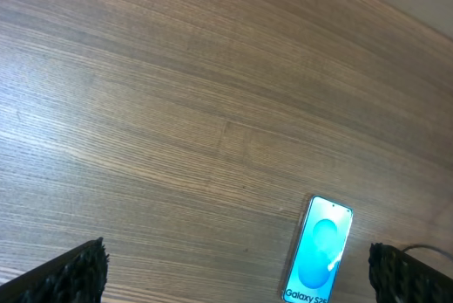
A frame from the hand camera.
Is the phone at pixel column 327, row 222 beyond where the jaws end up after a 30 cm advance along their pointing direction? no
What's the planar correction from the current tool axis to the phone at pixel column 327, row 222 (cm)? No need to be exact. right 12, down 18
